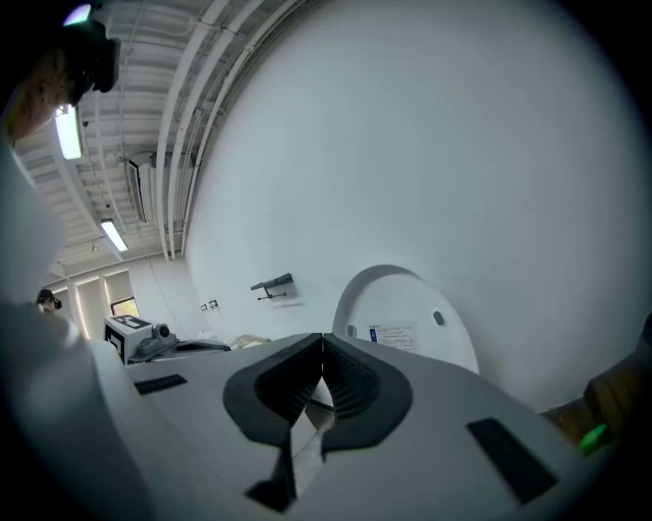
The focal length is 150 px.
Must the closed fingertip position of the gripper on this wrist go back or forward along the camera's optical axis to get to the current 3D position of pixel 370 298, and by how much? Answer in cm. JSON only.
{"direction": "forward", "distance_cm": 34.2}

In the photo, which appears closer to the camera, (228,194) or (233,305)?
(228,194)

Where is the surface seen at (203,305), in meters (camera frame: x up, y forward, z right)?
(-1.000, 2.683, -2.572)

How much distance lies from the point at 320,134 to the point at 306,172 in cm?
16.4

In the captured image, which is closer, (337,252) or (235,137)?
(337,252)

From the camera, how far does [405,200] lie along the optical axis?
0.40 meters

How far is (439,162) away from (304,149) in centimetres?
51.4

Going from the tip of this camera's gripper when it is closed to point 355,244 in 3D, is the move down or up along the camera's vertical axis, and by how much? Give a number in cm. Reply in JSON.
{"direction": "up", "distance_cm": 10.2}

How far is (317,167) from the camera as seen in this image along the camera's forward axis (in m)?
0.55

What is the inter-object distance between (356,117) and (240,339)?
1.70 m

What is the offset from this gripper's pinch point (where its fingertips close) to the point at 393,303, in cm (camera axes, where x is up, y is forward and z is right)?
(-7.6, 30.2, 20.3)

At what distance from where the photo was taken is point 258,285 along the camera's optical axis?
2.616 feet

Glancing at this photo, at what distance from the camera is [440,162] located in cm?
32.0

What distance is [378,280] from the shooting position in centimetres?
43.6

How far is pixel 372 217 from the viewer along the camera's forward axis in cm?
47.5

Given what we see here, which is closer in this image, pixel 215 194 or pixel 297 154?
pixel 297 154

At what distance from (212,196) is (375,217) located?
156.1 centimetres

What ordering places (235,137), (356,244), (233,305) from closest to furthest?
(356,244) < (235,137) < (233,305)

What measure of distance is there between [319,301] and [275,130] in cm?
89.0

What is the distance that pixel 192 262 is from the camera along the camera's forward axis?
2.57m

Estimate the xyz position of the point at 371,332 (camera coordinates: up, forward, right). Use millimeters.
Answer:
(-229, 440, 144)

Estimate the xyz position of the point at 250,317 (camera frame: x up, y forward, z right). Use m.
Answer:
(-0.521, 1.220, -0.654)

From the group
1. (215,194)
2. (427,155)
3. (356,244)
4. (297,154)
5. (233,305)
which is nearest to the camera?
(427,155)

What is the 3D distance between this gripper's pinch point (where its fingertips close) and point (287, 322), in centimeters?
86.8

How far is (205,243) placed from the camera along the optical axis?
1.64 m

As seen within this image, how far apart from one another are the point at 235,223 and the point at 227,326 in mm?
1586

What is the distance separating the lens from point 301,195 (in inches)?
24.77
